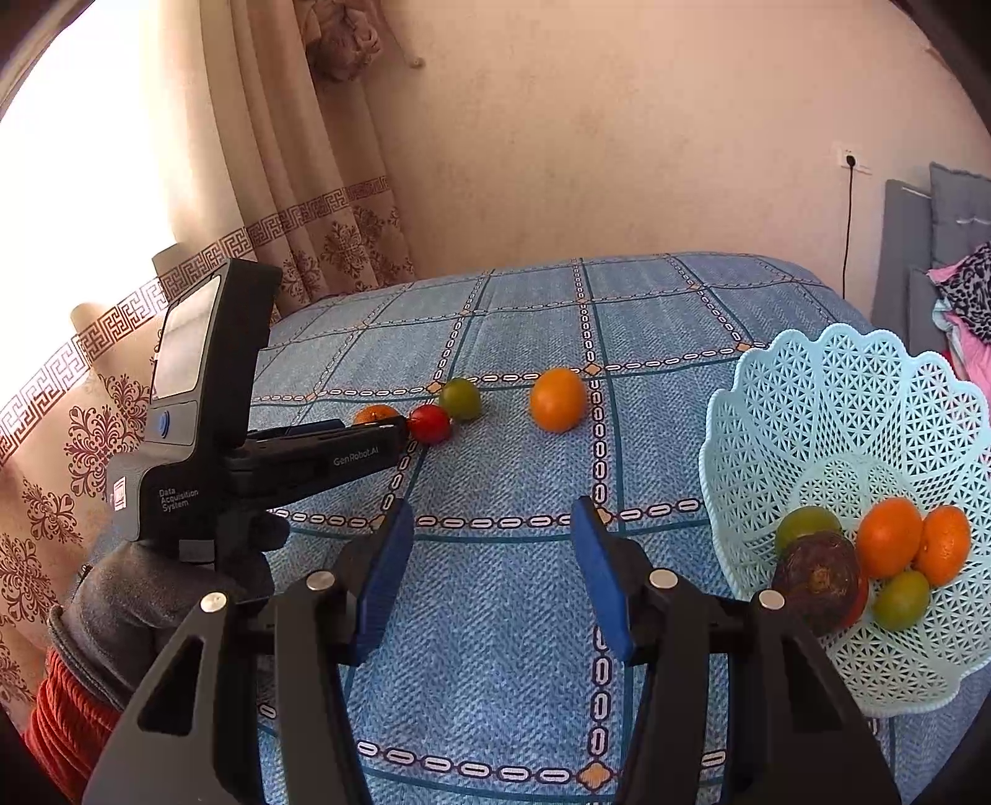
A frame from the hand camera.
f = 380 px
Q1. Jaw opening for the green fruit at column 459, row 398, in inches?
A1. 1.0 inches.

